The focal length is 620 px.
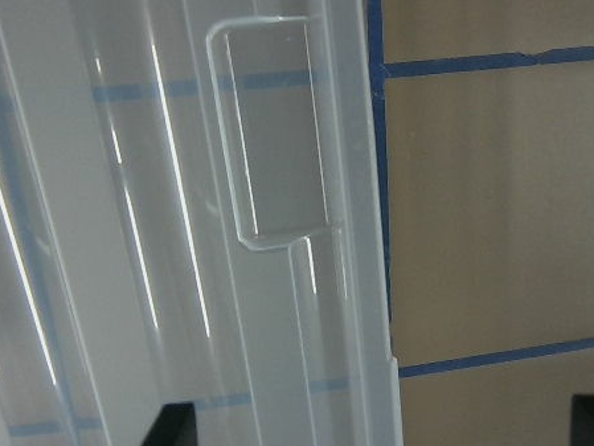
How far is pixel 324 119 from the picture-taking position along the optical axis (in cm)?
41.5

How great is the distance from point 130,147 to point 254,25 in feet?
0.371

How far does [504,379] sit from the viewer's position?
0.506 meters

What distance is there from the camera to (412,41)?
40.2 centimetres

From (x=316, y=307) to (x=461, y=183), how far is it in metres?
0.141

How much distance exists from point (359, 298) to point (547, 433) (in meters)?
0.222

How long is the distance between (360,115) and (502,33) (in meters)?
0.112

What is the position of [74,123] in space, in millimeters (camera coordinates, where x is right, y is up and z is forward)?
(-141, 63, 399)

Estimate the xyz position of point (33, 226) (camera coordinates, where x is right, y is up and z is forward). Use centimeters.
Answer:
(-17.4, -0.2, 41.9)

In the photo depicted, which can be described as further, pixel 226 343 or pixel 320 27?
pixel 226 343

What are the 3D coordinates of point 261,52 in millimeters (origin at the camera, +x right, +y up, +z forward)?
(-23, 110, 395)

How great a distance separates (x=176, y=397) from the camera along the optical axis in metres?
0.478

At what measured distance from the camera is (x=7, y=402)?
46.2 centimetres

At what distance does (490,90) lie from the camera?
0.419 metres

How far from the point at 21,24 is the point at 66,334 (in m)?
0.211

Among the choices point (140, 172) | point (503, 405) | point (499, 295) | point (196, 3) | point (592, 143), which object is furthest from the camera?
point (503, 405)

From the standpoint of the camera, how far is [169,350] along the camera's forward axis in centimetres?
46.3

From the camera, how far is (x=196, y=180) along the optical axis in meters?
0.420

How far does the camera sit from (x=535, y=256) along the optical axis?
46.9cm

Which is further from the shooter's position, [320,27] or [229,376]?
[229,376]

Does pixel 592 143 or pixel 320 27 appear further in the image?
pixel 592 143

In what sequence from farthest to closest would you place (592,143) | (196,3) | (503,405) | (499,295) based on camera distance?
(503,405) > (499,295) > (592,143) > (196,3)

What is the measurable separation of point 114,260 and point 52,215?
50 millimetres
